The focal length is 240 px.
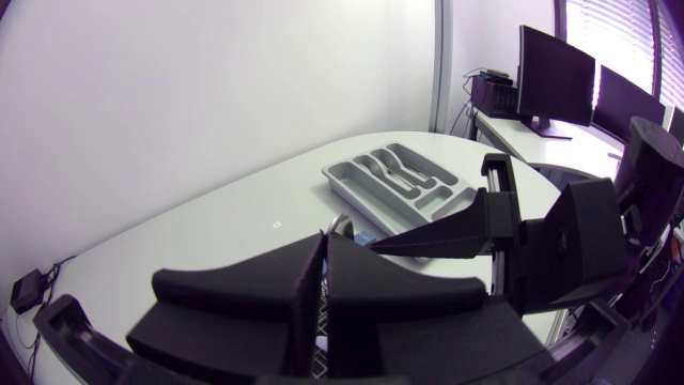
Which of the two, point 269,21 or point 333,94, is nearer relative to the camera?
point 269,21

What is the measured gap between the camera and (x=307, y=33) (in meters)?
0.69

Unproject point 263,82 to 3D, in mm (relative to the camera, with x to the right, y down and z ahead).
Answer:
(-205, -275, 670)

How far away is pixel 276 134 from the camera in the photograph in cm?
77.0

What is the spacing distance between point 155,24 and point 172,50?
9.6 cm

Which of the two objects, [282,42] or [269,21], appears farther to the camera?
[282,42]

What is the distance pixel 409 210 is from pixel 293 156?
0.48 m

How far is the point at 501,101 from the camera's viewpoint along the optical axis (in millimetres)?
1050

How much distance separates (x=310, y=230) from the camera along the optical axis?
53.1 centimetres

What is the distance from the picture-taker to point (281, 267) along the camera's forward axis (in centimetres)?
5.9

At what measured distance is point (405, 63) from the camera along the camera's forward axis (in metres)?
1.02

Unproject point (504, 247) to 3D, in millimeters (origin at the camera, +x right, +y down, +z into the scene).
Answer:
(99, 42, 108)

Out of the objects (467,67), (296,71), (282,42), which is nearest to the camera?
(282,42)

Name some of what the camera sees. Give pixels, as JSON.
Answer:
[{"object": "grey drawer organizer", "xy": [346, 183]}]

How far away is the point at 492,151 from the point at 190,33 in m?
1.08

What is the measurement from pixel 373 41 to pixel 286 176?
0.63 meters

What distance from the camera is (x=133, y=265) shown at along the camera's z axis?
42.1cm

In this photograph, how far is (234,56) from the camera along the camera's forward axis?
1.912 feet
